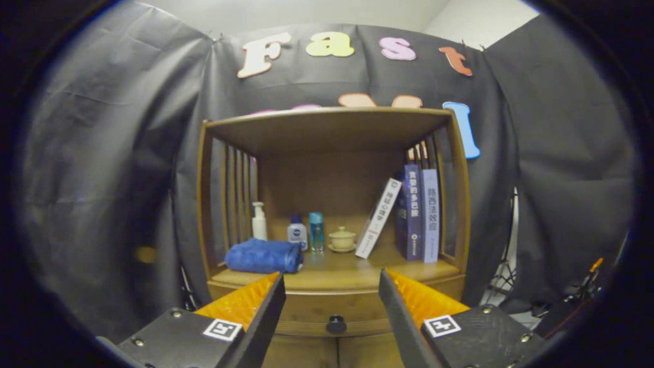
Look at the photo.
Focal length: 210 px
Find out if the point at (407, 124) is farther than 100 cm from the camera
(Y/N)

N.

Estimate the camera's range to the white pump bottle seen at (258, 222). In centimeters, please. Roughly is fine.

Its depth is about 61 cm.

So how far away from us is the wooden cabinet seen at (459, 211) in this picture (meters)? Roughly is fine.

That's 0.37 m.

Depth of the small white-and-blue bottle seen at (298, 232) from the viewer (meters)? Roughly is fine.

Roughly 0.64 m from the viewpoint.

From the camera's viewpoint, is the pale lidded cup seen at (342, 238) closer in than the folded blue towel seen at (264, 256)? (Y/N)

N.

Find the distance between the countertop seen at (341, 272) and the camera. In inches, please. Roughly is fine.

Maybe 17 in.

